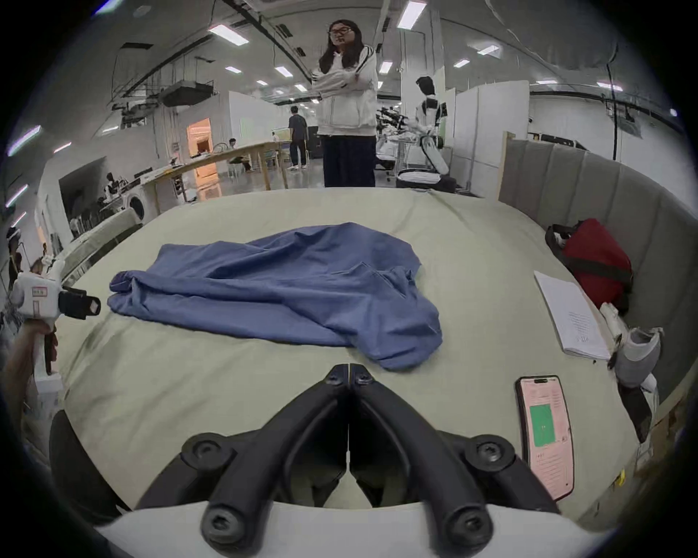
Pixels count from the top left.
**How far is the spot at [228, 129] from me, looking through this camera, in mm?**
4554 millimetres.

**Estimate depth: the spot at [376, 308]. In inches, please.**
10.2 inches.

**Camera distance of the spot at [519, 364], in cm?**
19.2 centimetres.

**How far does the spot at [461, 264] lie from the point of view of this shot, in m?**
0.369 metres.

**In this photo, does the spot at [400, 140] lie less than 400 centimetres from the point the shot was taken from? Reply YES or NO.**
YES.

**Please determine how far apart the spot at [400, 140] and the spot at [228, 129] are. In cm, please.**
539.8 centimetres.

